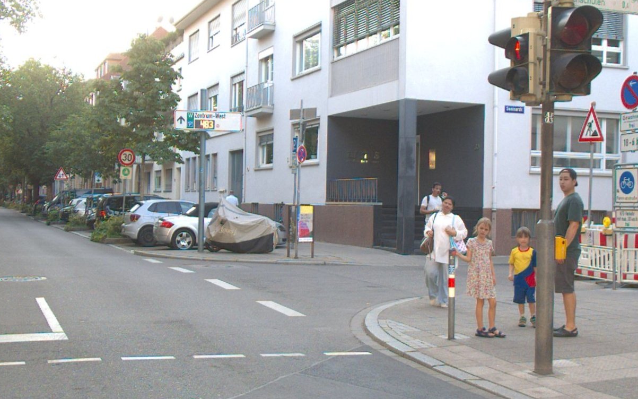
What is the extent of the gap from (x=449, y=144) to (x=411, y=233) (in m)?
3.82

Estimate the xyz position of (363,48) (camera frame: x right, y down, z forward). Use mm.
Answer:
(1354, -4418, 26294)

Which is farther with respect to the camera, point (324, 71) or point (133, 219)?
point (324, 71)

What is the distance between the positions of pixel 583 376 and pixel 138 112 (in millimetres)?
23099

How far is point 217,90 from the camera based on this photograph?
41657mm

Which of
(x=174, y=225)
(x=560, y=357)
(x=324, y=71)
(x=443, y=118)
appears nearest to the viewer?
(x=560, y=357)

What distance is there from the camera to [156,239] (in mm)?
25184

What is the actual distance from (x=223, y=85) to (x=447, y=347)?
32631 millimetres

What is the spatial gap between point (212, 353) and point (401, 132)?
15834 mm

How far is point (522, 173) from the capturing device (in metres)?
24.7

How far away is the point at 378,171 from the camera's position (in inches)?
1143

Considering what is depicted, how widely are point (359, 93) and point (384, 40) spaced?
1879 mm

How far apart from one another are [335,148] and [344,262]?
27.7 ft

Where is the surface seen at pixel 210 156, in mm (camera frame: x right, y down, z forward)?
(-5381, -2022, 42321)

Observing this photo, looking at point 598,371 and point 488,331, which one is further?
point 488,331

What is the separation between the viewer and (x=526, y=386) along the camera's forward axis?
740 cm

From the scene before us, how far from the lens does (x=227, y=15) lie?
40.1 m

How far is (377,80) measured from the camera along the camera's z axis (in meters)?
25.3

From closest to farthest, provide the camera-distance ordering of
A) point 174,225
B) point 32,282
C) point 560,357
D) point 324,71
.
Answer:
1. point 560,357
2. point 32,282
3. point 174,225
4. point 324,71

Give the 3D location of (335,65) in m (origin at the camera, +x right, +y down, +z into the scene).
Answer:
(0.53, -4.19, 28.12)

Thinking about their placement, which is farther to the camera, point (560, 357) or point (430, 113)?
point (430, 113)

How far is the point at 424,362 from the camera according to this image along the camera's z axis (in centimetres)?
850

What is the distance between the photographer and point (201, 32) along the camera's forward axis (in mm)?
44335
